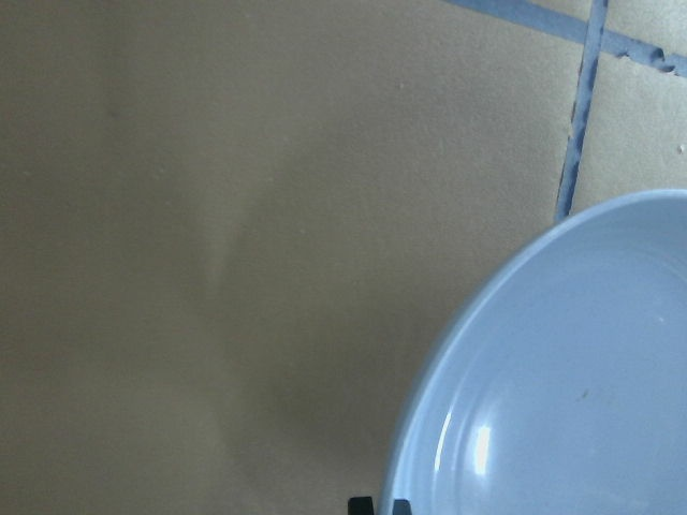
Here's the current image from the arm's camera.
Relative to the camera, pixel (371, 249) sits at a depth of 20.3 cm.
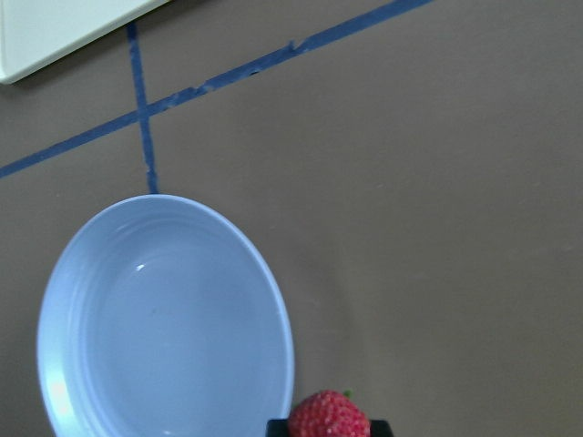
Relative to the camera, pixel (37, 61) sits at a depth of 36.2 cm.
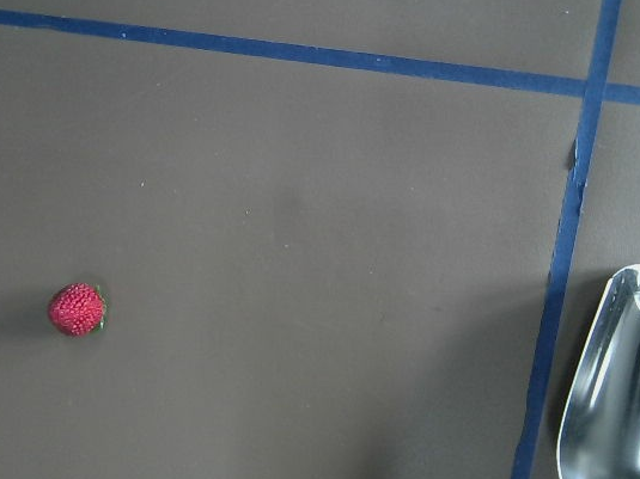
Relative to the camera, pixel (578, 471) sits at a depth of 28.7 cm.
